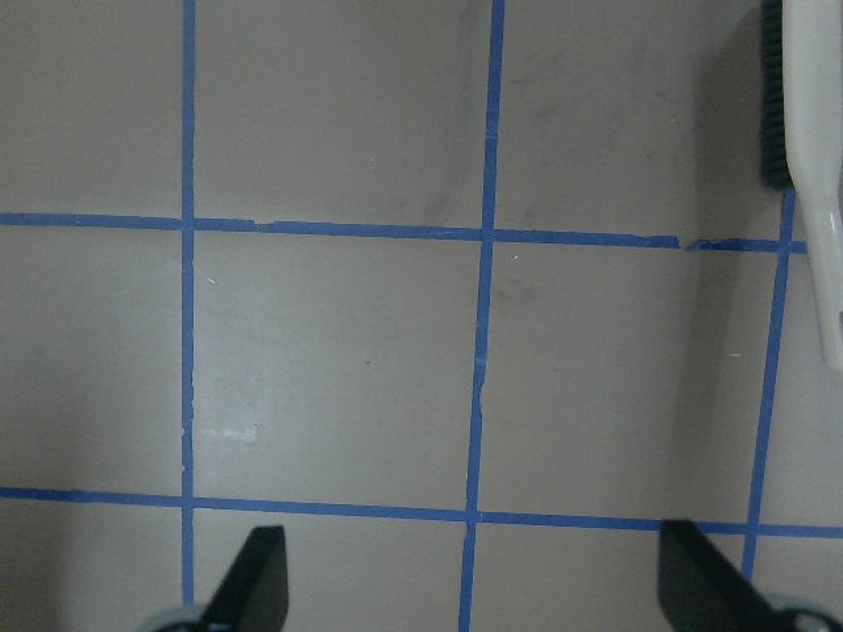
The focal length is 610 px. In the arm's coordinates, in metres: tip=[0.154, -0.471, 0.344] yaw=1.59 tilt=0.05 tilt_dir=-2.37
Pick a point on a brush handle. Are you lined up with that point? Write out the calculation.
Brush handle: pixel (812, 23)
Where the gripper would land: (455, 362)
Offset right in the image: about 0.248 m
Offset up in the image: about 0.242 m
Image right, in the arm's axes = (cos(yaw), sin(yaw)) = (cos(1.59), sin(1.59)) = (-0.019, 1.000)
Image up, in the arm's axes = (-sin(yaw), cos(yaw)) = (-1.000, -0.019)
Move = offset right * image right + offset up * image up = 0.248 * (-0.019, 1.000) + 0.242 * (-1.000, -0.019) = (-0.247, 0.243) m
Goal = tip + move = (0.154, -0.471) + (-0.247, 0.243) = (-0.093, -0.228) m
Length of the move = sqrt((-0.247)^2 + 0.243^2) = 0.346 m
Lined up (within 0.02 m)? 0.346 >= 0.02, so no
